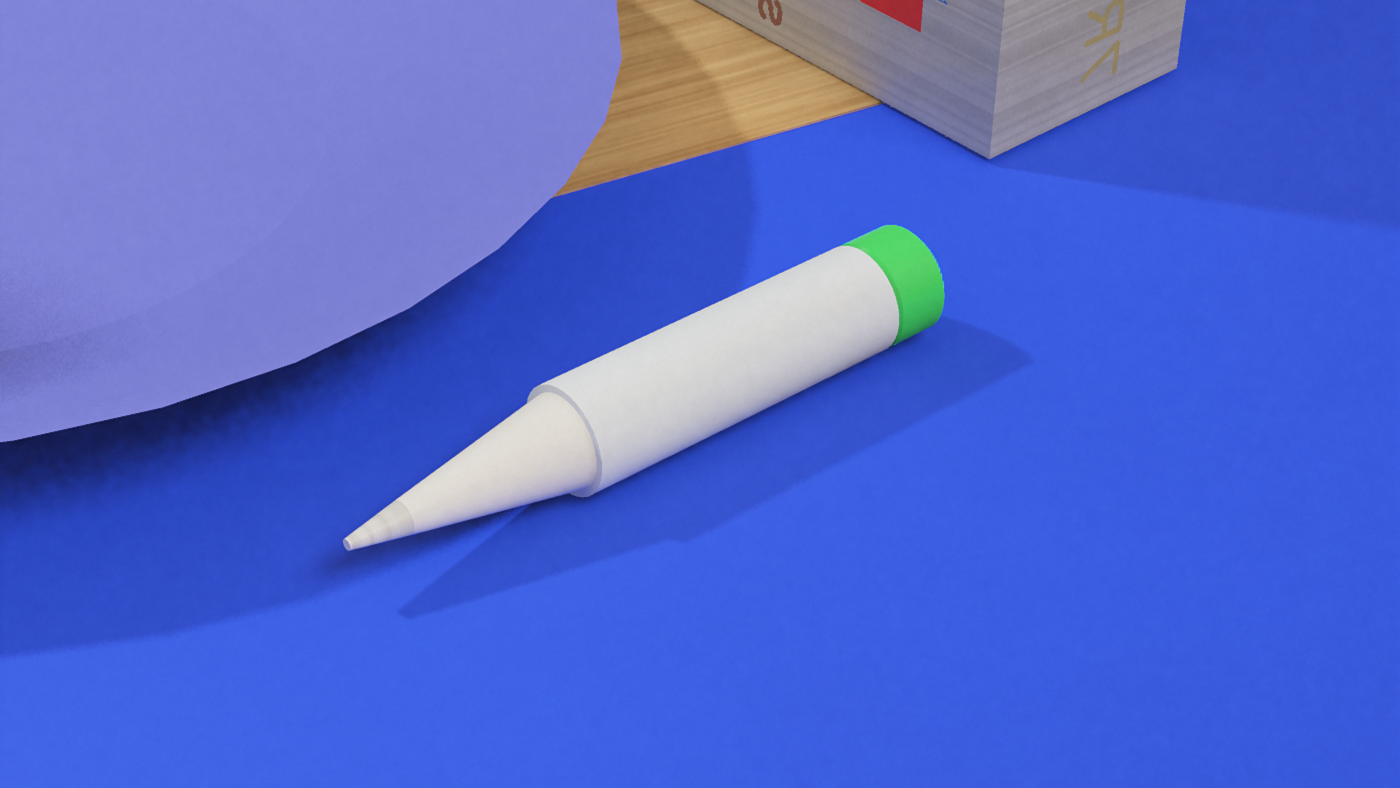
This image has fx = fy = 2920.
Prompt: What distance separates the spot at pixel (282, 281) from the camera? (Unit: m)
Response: ~0.451 m

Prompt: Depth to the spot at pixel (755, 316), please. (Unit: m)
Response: ~0.433 m

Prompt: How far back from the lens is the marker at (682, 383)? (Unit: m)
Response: ~0.423 m

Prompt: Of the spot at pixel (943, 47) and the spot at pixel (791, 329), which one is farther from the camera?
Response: The spot at pixel (943, 47)

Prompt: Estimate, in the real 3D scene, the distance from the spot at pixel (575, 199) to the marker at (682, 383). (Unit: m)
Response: ~0.077 m

